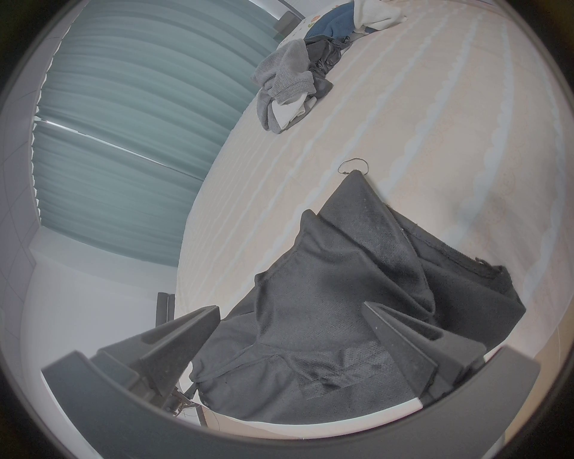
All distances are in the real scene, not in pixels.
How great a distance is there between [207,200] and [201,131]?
88.5cm

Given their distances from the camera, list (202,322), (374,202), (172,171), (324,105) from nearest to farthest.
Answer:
(202,322)
(374,202)
(324,105)
(172,171)

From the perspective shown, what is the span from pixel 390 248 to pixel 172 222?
2089mm

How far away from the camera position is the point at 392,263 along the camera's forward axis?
11.0 cm

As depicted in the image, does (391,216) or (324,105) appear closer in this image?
(391,216)

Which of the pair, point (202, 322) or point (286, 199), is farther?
point (286, 199)

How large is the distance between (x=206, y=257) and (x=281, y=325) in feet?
1.501

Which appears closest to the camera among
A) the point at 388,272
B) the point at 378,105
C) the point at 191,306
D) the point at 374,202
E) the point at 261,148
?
the point at 388,272

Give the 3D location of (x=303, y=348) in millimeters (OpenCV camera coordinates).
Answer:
(17, 116, 128)

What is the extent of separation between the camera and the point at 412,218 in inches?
4.37

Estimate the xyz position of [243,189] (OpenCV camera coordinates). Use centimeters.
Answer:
(-11.9, -11.1, 41.1)

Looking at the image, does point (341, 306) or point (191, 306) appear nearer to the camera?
point (341, 306)

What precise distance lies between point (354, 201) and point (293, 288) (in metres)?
0.117

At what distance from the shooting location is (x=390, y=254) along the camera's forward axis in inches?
4.47

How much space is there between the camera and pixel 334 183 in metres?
0.185

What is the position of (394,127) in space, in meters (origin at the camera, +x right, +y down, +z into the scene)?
(0.125, -0.119, 0.136)

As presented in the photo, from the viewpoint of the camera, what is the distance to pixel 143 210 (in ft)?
4.421

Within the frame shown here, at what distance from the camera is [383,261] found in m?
0.116

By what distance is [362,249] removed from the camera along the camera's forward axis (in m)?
0.131

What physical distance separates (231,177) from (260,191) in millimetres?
309

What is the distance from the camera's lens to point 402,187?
122mm

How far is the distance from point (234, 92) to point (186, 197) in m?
1.154

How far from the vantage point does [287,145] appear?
0.980 ft
